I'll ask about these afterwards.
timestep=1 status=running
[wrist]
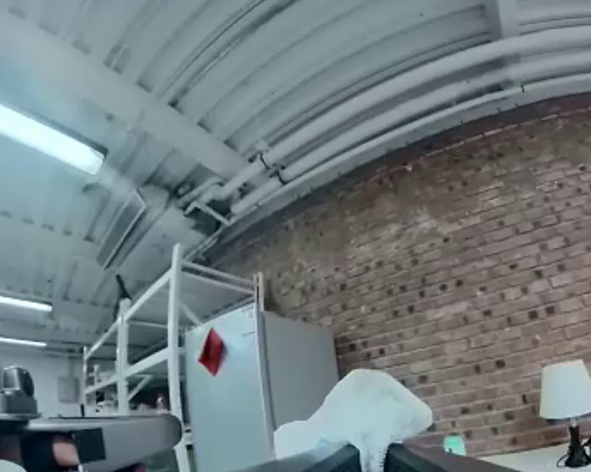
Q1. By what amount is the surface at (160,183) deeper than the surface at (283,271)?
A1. 0.45 m

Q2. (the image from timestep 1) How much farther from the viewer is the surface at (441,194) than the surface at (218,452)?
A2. 0.47 m

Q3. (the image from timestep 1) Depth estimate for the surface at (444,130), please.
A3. 1.45 m

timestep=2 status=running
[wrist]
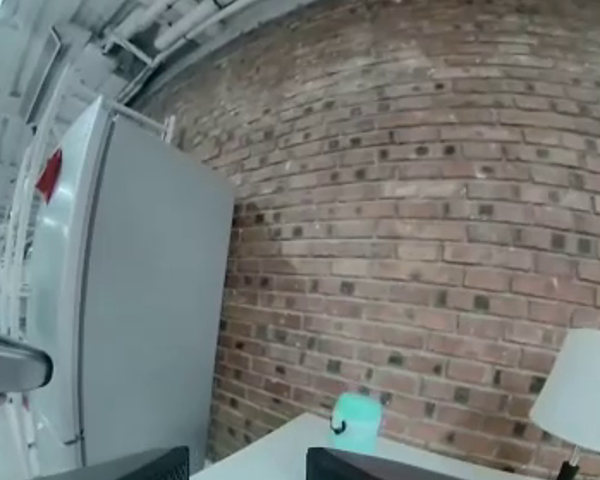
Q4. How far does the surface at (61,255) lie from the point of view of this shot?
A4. 0.43 m

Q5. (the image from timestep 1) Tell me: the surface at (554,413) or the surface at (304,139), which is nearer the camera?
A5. the surface at (554,413)

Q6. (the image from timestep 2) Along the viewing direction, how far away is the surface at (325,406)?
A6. 0.67 m

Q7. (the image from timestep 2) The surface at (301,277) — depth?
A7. 0.83 m

